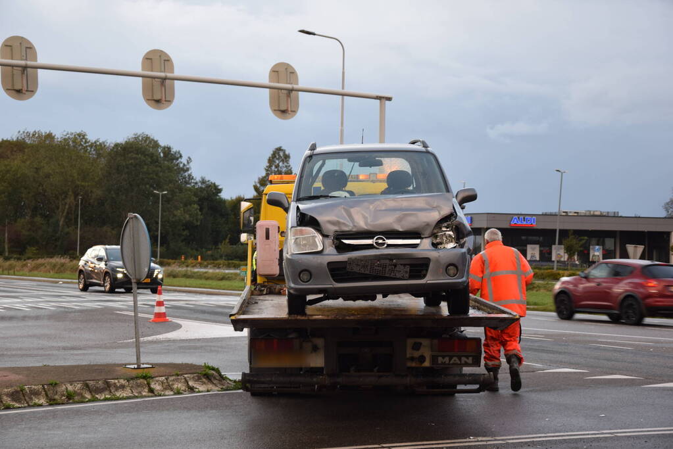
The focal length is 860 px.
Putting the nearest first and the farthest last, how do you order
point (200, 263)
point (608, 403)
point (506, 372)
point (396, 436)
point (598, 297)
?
point (396, 436) < point (608, 403) < point (506, 372) < point (598, 297) < point (200, 263)

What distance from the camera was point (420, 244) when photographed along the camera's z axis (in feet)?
23.4

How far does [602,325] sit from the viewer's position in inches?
782

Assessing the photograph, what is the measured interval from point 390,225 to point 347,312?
93 cm

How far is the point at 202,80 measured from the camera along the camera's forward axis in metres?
19.5

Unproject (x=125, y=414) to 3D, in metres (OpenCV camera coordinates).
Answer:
(-1.94, 1.75, 7.91)

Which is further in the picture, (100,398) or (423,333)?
(100,398)

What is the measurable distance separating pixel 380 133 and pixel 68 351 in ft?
36.2

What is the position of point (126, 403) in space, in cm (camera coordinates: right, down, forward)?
(-207, 177, 848)

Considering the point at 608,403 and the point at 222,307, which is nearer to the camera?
the point at 608,403

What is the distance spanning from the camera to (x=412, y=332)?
7.32 m

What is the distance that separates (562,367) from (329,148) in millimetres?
4789

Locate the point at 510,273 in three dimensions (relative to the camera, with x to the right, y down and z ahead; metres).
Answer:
(1.96, 0.55, 9.71)

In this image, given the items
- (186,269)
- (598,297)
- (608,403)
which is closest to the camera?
(608,403)

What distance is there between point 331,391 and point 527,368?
4.82 metres

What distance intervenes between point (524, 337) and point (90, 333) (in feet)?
27.0

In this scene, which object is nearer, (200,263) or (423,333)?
(423,333)

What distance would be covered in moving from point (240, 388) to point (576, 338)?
8.75 m

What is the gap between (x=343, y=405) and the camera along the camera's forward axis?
8.47 meters

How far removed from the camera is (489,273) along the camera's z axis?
9.80 metres

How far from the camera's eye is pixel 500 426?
23.9 ft

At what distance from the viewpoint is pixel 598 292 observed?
20.9 metres

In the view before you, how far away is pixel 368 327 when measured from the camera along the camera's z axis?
7055 millimetres
